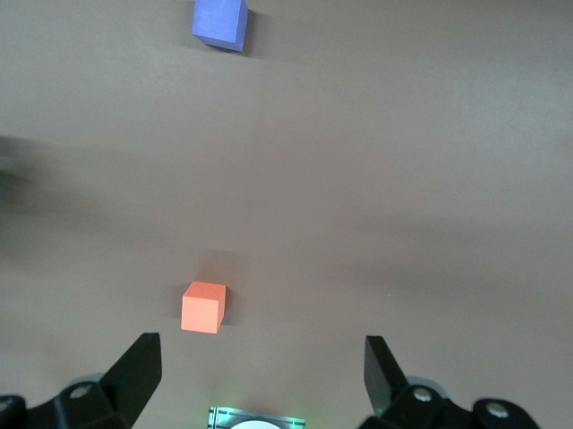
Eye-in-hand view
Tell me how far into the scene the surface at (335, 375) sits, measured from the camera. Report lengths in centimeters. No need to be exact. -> 67 cm
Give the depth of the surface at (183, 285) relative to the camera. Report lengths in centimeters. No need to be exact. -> 63 cm
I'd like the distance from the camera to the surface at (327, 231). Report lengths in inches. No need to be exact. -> 23 in
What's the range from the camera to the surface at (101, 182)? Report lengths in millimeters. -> 582 mm
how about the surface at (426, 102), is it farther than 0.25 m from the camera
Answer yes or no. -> Yes
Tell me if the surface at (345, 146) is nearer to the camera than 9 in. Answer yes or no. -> No
